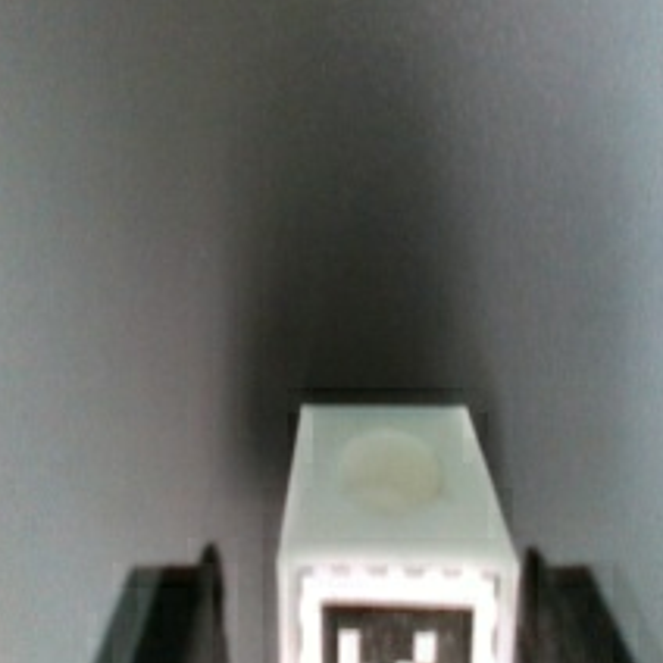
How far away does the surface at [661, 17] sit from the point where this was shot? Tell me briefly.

Around 7.9cm.

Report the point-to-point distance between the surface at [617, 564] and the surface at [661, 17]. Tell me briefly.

5.6cm

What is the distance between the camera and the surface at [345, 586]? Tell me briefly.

The surface at [345, 586] sits about 6.5cm away.

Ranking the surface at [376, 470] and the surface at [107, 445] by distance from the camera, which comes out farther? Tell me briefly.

That's the surface at [107, 445].

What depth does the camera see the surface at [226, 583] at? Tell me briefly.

Maybe 9.9cm.

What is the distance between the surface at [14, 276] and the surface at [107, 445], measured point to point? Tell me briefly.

I'd say 2.4cm.

